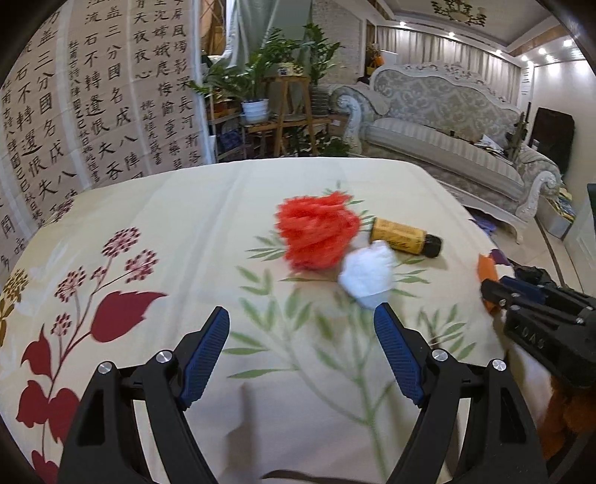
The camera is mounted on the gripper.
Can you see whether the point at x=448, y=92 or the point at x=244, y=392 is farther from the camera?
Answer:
The point at x=448, y=92
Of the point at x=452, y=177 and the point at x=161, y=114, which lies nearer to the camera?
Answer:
The point at x=161, y=114
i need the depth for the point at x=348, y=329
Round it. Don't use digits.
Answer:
Six inches
